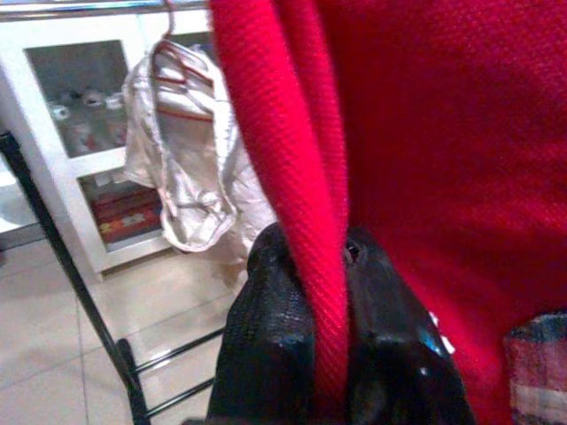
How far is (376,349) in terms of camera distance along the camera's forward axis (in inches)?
2.15

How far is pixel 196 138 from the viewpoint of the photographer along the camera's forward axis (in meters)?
0.66

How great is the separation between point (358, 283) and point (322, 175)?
2.0 centimetres

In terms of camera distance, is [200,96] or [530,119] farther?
[200,96]

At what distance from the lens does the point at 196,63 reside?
24.34 inches

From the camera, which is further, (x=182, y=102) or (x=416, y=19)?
(x=182, y=102)

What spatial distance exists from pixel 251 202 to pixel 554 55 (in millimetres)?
587

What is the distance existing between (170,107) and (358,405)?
0.69 m

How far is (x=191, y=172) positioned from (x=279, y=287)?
643 mm

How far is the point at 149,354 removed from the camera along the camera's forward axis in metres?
0.98

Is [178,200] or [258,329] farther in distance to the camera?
[178,200]

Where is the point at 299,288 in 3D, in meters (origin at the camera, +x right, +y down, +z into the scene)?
(0.002, 0.013, 0.062)

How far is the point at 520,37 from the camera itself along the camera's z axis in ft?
0.22

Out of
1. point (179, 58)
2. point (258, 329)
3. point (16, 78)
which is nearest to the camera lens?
point (258, 329)

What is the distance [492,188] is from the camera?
8.4 centimetres

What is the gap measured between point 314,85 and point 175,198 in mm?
638

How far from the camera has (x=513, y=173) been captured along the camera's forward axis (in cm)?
8.0

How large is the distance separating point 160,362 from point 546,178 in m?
1.05

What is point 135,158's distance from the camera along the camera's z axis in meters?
0.82

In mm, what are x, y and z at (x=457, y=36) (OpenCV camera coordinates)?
(33, -34, 71)

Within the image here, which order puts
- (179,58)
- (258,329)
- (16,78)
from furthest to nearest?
(16,78) → (179,58) → (258,329)

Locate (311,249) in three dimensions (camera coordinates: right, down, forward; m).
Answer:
(0.004, 0.006, 0.060)

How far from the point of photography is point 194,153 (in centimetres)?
66.8
